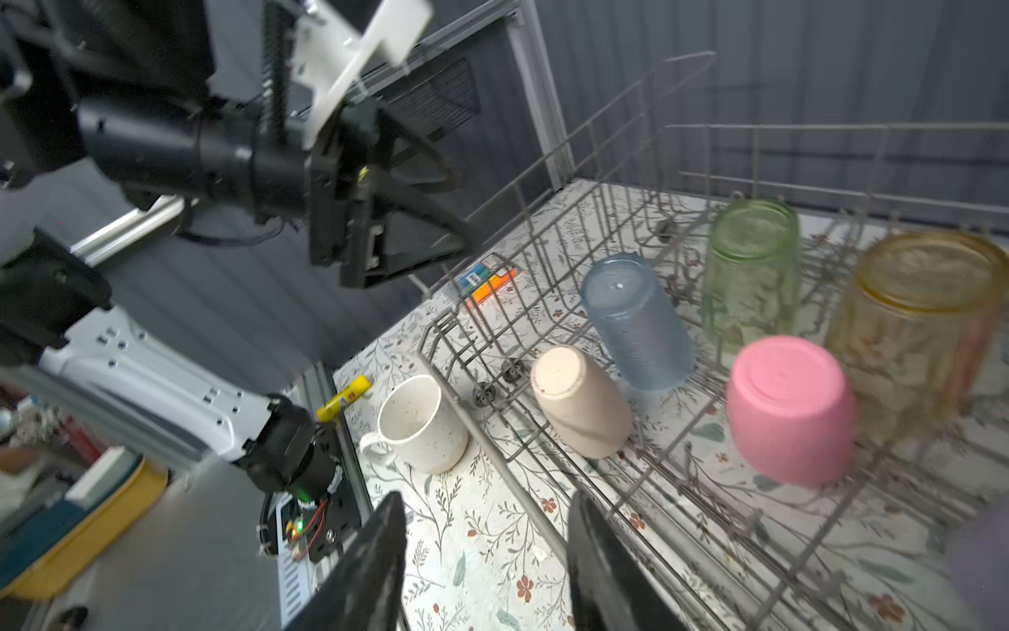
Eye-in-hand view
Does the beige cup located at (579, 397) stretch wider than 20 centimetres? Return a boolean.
False
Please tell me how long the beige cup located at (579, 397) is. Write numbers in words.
Twelve centimetres.
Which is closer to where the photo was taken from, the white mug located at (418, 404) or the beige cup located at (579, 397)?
The beige cup.
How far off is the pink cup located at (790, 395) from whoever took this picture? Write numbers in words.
Twenty-three centimetres.
